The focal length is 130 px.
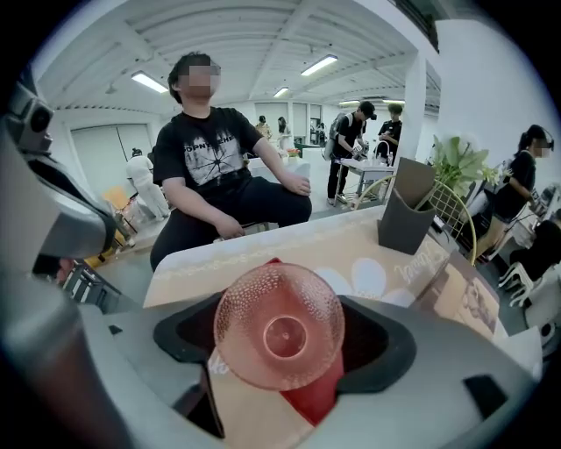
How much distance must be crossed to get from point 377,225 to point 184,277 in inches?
16.36

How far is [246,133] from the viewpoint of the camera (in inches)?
20.47

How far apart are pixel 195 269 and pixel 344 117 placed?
77.52 inches

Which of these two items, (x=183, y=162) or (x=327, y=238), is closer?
(x=327, y=238)

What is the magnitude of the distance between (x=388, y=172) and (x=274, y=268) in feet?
7.32

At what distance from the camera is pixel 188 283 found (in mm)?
187

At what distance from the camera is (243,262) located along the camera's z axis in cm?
22.1

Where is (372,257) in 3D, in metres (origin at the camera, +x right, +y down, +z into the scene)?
(0.165, 0.053, 0.209)

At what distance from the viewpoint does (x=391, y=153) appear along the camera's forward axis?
1361 millimetres

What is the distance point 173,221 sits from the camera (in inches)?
17.43

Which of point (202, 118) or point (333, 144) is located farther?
point (333, 144)

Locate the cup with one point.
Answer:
(279, 338)

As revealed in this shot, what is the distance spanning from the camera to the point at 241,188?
23.51 inches

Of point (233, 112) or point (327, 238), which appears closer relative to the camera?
point (327, 238)

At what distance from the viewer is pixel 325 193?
7.607 ft

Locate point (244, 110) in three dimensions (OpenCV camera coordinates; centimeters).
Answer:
(-120.8, -396.3, 353.5)

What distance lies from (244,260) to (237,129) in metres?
0.58

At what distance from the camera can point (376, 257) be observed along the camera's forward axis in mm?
207
